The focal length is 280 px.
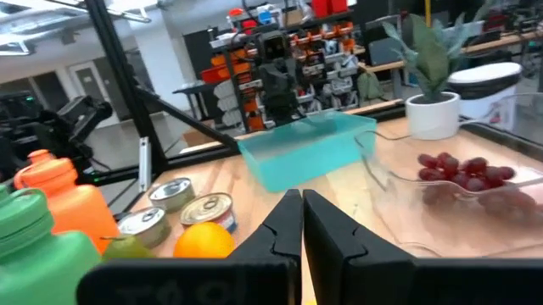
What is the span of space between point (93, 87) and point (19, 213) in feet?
17.590

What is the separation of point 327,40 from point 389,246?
2.271 meters

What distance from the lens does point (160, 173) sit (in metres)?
0.759

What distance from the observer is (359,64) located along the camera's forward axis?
7.342ft

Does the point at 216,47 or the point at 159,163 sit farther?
the point at 216,47

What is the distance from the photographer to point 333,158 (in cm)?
52.1

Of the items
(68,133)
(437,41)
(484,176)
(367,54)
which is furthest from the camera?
(367,54)

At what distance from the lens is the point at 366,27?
6.859 ft

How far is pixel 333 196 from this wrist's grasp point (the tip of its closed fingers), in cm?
35.1

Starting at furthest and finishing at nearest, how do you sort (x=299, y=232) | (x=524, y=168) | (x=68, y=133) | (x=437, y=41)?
(x=68, y=133), (x=437, y=41), (x=524, y=168), (x=299, y=232)

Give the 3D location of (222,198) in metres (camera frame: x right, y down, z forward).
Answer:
(-0.082, 0.072, 0.448)

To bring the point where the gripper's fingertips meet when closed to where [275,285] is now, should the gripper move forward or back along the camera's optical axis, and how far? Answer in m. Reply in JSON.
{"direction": "back", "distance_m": 0.074}

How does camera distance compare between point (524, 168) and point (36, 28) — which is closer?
point (524, 168)

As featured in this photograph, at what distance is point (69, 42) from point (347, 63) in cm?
457.1

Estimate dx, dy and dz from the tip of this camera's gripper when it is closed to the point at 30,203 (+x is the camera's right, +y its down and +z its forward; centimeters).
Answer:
(-19.4, 1.9, 9.6)

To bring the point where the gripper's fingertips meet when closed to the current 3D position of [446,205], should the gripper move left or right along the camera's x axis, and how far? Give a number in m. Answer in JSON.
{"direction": "right", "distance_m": 0.160}

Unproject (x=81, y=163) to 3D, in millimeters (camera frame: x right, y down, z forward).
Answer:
(-542, 24, 768)

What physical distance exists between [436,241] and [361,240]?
0.956ft

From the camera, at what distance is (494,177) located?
0.304 metres

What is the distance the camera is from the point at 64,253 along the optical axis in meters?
0.216

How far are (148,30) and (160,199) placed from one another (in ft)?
16.300

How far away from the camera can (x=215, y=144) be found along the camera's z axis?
83.1cm

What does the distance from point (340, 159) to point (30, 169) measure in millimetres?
462

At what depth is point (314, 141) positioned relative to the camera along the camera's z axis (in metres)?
0.698

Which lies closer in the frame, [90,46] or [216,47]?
[216,47]

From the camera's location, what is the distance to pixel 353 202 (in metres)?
0.418

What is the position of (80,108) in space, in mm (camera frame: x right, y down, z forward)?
(-568, -137, 800)
